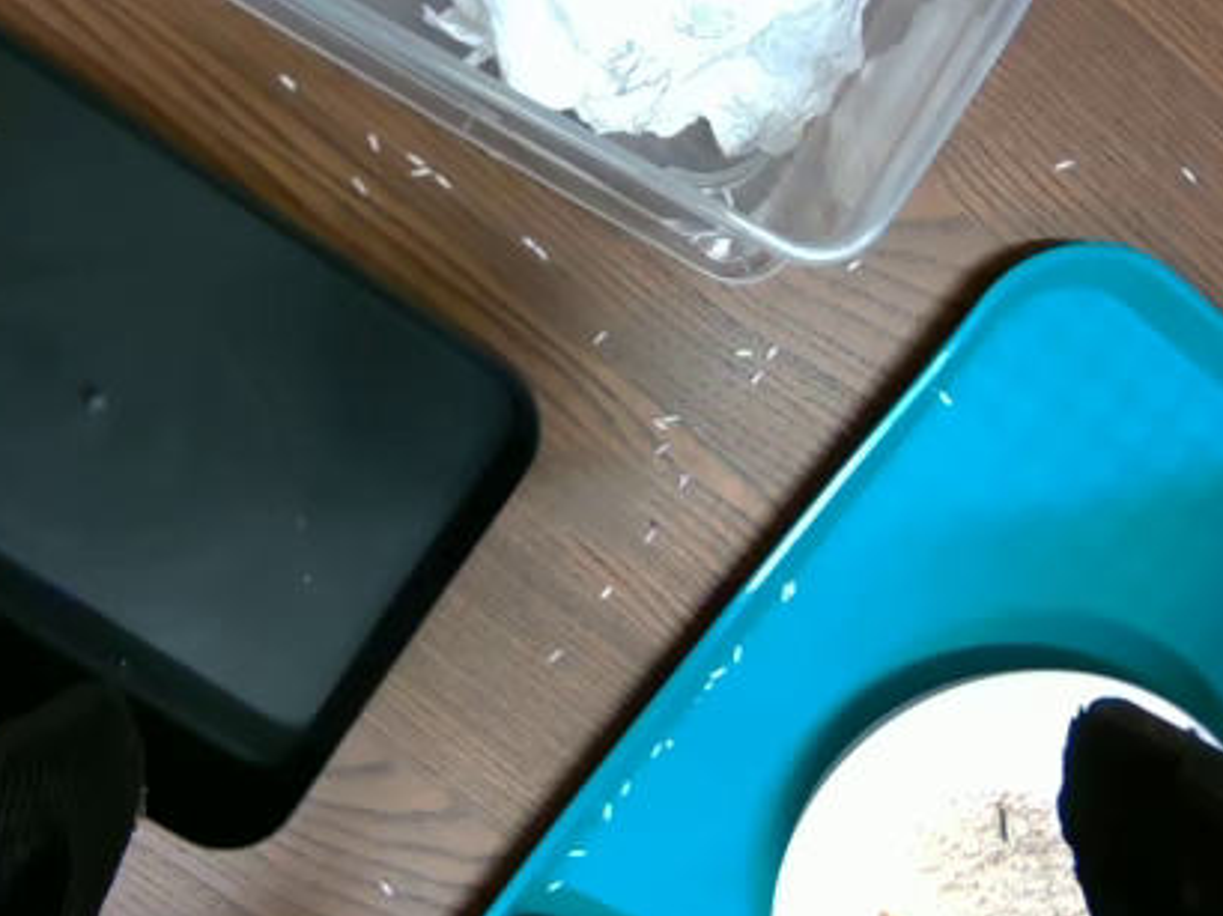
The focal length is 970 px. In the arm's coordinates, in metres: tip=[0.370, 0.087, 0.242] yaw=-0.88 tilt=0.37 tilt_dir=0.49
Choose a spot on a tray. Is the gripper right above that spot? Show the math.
Tray: at (1111, 508)
Going straight down, the gripper lands at: (548, 423)
Gap right in the picture ≈ 0.206 m
Gap up in the picture ≈ -0.032 m
Picture right, in the arm's axes = (cos(yaw), sin(yaw)) = (cos(-0.88), sin(-0.88)) = (0.637, -0.771)
Picture up, in the arm's axes = (-sin(yaw), cos(yaw)) = (0.771, 0.637)
Move = gap right × picture right + gap up × picture up = 0.206 × (0.637, -0.771) + (-0.032) × (0.771, 0.637) = (0.107, -0.179) m
Target = tip + move = (0.370, 0.087) + (0.107, -0.179) = (0.477, -0.092) m
Distance to move = √(0.107² + (-0.179)²) = 0.209 m
Lined up (within 0.02 m)? 0.209 ≥ 0.02, so no
